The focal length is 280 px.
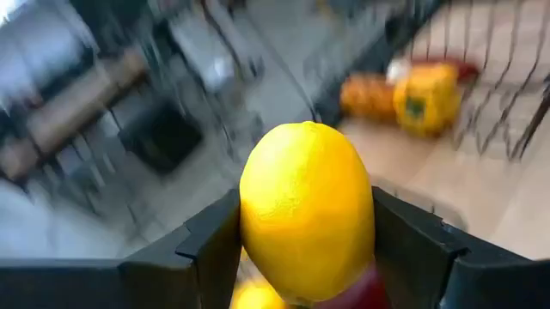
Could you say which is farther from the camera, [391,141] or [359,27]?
[359,27]

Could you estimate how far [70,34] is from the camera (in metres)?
2.462

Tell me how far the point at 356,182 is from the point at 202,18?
128.65 inches

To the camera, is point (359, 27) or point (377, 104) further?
point (359, 27)

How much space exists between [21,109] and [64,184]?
0.717 metres

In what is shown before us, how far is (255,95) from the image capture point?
2716 mm

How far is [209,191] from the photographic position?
202.9 centimetres

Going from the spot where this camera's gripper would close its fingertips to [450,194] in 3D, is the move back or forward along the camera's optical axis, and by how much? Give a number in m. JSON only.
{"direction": "forward", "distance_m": 0.202}

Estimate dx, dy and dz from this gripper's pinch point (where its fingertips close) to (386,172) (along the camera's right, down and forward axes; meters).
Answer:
(0.136, 0.002, 0.262)

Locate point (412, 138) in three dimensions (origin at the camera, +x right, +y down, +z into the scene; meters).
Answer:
(0.189, -0.026, 0.389)

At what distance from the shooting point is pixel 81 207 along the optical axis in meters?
2.413

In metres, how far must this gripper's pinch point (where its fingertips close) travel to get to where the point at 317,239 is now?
0.028

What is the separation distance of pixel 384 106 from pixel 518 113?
0.510 feet

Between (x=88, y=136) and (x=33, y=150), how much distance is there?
36.7 cm

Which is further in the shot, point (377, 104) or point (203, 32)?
point (203, 32)

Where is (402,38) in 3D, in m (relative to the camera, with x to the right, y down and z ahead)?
(0.244, -0.232, 0.539)

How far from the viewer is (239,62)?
10.319ft

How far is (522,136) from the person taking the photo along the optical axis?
1.038 feet

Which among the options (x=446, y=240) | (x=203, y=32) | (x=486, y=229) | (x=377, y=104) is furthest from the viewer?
(x=203, y=32)

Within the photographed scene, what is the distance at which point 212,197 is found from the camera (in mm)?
1966

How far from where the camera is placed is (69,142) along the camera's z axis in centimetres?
219.3

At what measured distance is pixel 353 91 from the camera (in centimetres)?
42.0

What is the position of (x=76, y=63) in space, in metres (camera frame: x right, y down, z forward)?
(-1.796, -0.837, 2.471)

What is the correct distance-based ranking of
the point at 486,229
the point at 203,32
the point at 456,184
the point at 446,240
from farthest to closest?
1. the point at 203,32
2. the point at 456,184
3. the point at 486,229
4. the point at 446,240

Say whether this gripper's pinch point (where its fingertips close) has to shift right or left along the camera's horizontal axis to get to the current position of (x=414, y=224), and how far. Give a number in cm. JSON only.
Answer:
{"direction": "right", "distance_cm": 2.6}

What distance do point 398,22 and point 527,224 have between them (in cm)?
46.6

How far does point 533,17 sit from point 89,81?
2.693 metres
